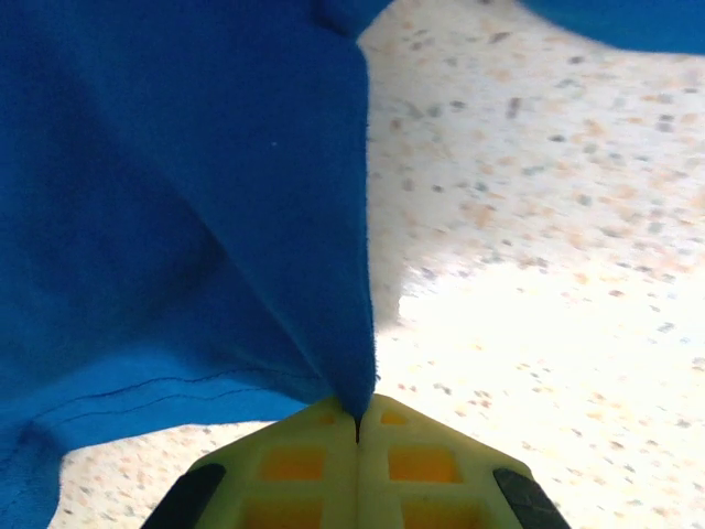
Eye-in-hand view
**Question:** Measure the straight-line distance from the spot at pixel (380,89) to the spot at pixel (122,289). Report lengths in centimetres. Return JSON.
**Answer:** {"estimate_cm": 7.8}

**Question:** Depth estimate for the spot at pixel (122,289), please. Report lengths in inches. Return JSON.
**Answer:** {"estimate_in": 4.2}

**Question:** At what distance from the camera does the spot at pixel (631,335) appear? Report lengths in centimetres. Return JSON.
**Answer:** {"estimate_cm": 11.7}

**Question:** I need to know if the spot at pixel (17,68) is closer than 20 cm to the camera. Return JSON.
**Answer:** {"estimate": true}

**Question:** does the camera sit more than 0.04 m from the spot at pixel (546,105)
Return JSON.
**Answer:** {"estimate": true}

